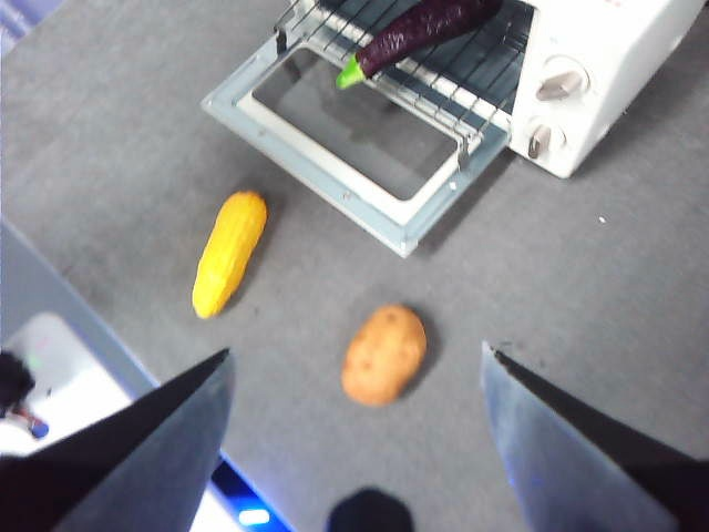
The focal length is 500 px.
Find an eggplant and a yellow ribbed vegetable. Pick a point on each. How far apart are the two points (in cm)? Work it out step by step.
Eggplant: pixel (421, 27), depth ≈ 44.8 cm
Yellow ribbed vegetable: pixel (229, 252), depth ≈ 49.0 cm
Offset across the image ≈ 27.1 cm
Depth offset = 49.0 - 44.8 = 4.2 cm
Straight-line distance = sqrt(offset across the image^2 + depth offset^2) = sqrt(27.1^2 + 4.2^2) = 27.4 cm
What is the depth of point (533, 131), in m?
0.436
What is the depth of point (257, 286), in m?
0.514
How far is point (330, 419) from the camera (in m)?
0.463
